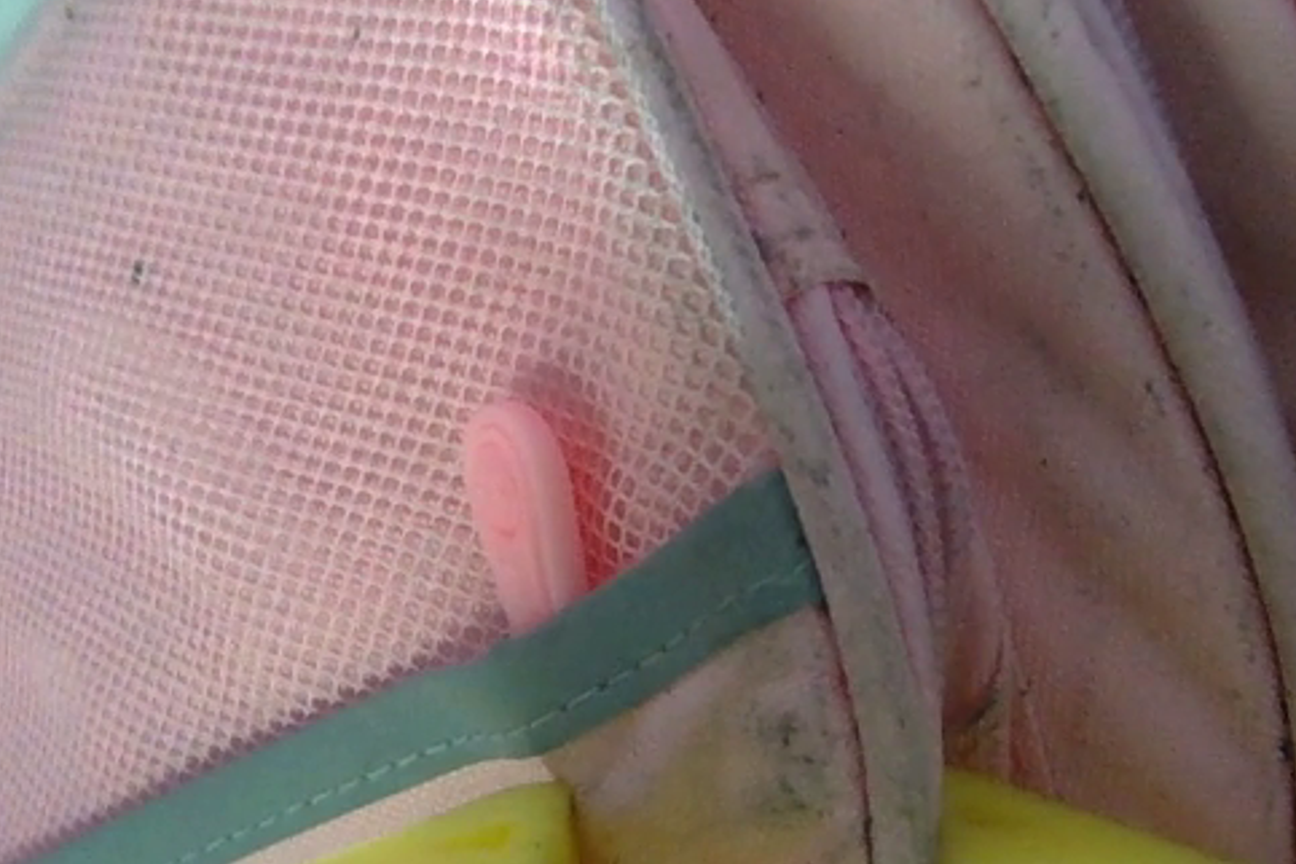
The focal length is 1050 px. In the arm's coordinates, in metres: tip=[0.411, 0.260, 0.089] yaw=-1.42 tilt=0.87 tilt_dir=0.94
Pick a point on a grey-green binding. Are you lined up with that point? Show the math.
Grey-green binding: pixel (385, 715)
Spot straight below the gripper: (730, 818)
Offset right in the picture ≈ -0.020 m
Offset up in the picture ≈ 0.010 m
Picture right, in the arm's axes = (cos(yaw), sin(yaw)) = (cos(-1.42), sin(-1.42)) = (0.150, -0.989)
Picture up, in the arm's axes = (-sin(yaw), cos(yaw)) = (0.989, 0.150)
Move = offset right * picture right + offset up * picture up = -0.020 * (0.150, -0.989) + 0.010 * (0.989, 0.150) = (0.007, 0.021) m
New position = tip + move = (0.411, 0.260) + (0.007, 0.021) = (0.418, 0.281) m
Distance to move = sqrt(0.007^2 + 0.021^2) = 0.022 m
Lined up (within 0.02 m)? 0.022 >= 0.02, so no
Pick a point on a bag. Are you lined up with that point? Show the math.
Bag: pixel (1106, 248)
Spot straight below the gripper: (730, 818)
Offset right in the picture ≈ 0.031 m
Offset up in the picture ≈ 0.049 m
Picture right, in the arm's axes = (cos(yaw), sin(yaw)) = (cos(-1.42), sin(-1.42)) = (0.150, -0.989)
Picture up, in the arm's axes = (-sin(yaw), cos(yaw)) = (0.989, 0.150)
Move = offset right * picture right + offset up * picture up = 0.031 * (0.150, -0.989) + 0.049 * (0.989, 0.150) = (0.053, -0.023) m
New position = tip + move = (0.411, 0.260) + (0.053, -0.023) = (0.464, 0.237) m
Distance to move = sqrt(0.053^2 + (-0.023)^2) = 0.058 m
Lined up (within 0.02 m)? 0.058 >= 0.02, so no
